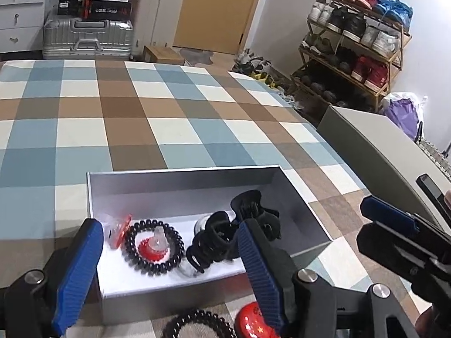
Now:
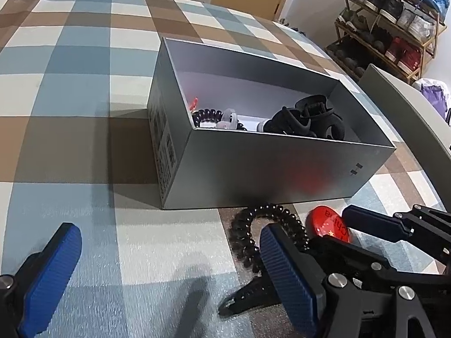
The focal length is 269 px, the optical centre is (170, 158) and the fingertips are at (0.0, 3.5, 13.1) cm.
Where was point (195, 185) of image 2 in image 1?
[126, 308]
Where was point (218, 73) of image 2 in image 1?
[150, 191]
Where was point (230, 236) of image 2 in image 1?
out of view
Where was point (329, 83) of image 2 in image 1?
[267, 172]
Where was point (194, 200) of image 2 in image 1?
[129, 316]
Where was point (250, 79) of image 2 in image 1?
[183, 189]
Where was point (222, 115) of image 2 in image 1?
[158, 223]
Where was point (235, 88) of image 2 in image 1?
[169, 198]
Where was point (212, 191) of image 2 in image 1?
[144, 309]
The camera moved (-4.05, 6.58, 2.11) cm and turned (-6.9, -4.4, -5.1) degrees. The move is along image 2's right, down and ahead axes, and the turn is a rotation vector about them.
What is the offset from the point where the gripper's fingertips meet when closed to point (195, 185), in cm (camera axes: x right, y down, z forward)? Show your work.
Same point in image 1: (126, 308)
Lens distortion: too large to triangulate
Estimated depth ≈ 14.4 cm
Right of the camera = (x - centre x) × depth / focal length = (195 - 170) × 14.4 / 269 = 1.3 cm
Down from the camera = (y - centre y) × depth / focal length = (185 - 158) × 14.4 / 269 = 1.4 cm
Offset = (right, down, depth) - fingertips = (1.3, 1.4, 14.4) - (0.0, 3.5, 13.1) = (1.3, -2.1, 1.3) cm
Between the fingers? no
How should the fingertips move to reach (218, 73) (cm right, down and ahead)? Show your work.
Same point in image 1: (150, 191)
Lens distortion: small
Corrected for the turn = (150, 191) rotated by (6.9, 4.4, 5.1) degrees = (169, 157)
Shift in y = 157 - 73 = 84 px
Pixels from centre = 157 - 158 = -1 px
Depth = (focal length × move down - pixels from centre × move ahead) / shift = (269 × 6.58 - (-1) × 2.11) / 84 = (1770.02 - (-2.11)) / 84 = 1772.13 / 84 = 21.1 cm
Right of the camera ≈ 3.9 cm
Down from the camera ≈ -6.9 cm
Offset = (right, down, depth) - fingertips = (3.9, -6.9, 21.1) - (0.0, 3.5, 13.1) = (3.9, -10.4, 8.0) cm
Between the fingers? no
